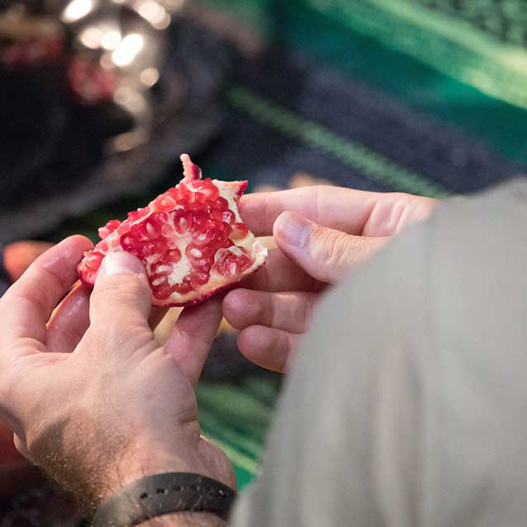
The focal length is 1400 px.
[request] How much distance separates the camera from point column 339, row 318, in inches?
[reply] 16.8 in
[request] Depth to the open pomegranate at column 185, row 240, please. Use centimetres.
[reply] 64.3 cm
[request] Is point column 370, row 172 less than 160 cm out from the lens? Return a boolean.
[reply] true
